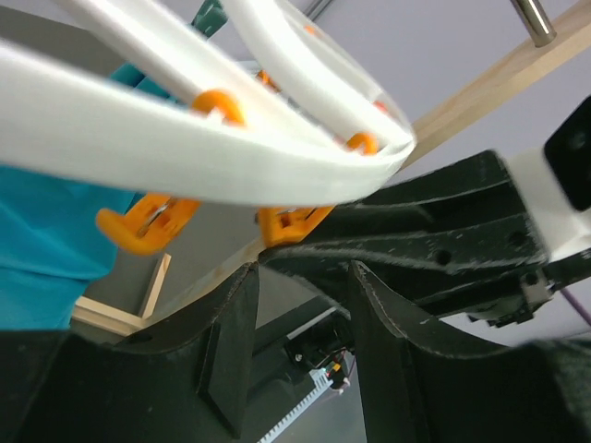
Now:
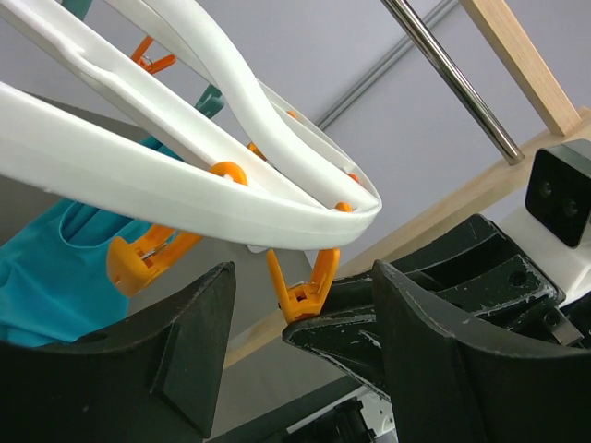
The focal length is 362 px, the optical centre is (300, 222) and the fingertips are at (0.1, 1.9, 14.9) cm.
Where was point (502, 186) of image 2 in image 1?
[524, 75]
